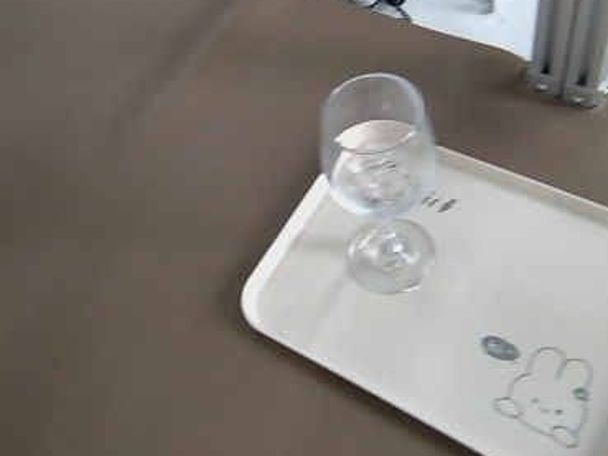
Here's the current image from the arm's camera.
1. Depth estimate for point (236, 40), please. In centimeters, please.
Maybe 80.5 cm.
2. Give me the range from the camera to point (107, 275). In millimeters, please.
686 mm or so.
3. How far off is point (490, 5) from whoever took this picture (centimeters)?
It's roughly 90.0 cm from the lens.
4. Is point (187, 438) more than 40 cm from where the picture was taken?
yep
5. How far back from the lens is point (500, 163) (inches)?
Somewhere near 26.5 in.
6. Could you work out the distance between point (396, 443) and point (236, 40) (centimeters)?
It comes to 44.9 cm.
